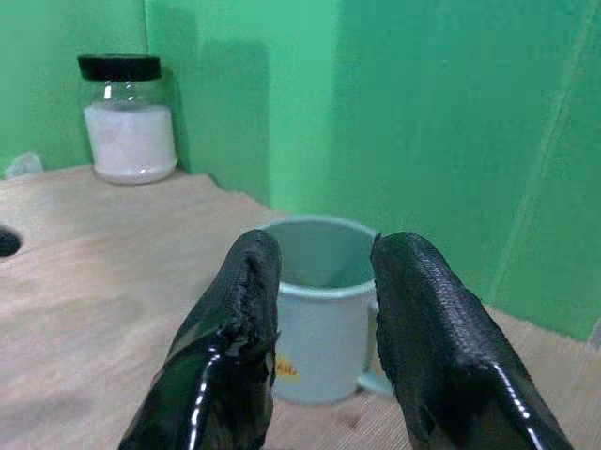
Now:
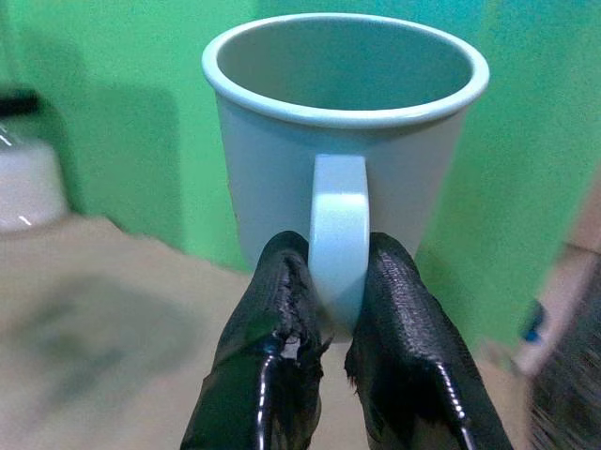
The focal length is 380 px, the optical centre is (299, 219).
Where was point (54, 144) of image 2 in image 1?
[170, 106]
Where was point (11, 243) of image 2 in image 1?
[129, 188]
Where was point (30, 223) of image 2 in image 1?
[146, 174]
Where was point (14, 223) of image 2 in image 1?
[133, 172]
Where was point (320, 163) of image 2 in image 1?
moved
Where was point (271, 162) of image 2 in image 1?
moved
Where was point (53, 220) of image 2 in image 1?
[164, 174]
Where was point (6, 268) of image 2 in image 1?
[120, 206]
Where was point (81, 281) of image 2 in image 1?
[174, 222]
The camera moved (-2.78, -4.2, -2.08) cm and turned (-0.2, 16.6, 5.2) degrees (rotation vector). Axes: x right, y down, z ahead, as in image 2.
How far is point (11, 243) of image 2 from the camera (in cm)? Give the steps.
Same point in image 1: (129, 188)
Lens distortion: small
Without the rotation = (129, 188) rotated by (0.2, -16.6, -5.2) degrees = (-31, 205)
Disparity in x = -31 − 11 = -42 px
Pixels from centre = -31 − 299 = -330 px
Depth = (focal length × move right − pixels from centre × move ahead) ÷ disparity = (380 × (-2.78) − (-330) × (-2.08)) ÷ (-42) = (-1056.4 − 686.4) ÷ (-42) = -1742.8 ÷ (-42) = 41.5 cm
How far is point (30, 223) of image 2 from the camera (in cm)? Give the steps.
Same point in image 1: (146, 174)
Lens distortion: small
Without the rotation = (146, 174) rotated by (0.2, -16.6, -5.2) degrees = (-8, 186)
Disparity in x = -8 − 30 = -38 px
Pixels from centre = -8 − 299 = -307 px
Depth = (focal length × move right − pixels from centre × move ahead) ÷ disparity = (380 × (-2.78) − (-307) × (-2.08)) ÷ (-38) = (-1056.4 − 638.56) ÷ (-38) = -1694.96 ÷ (-38) = 44.6 cm
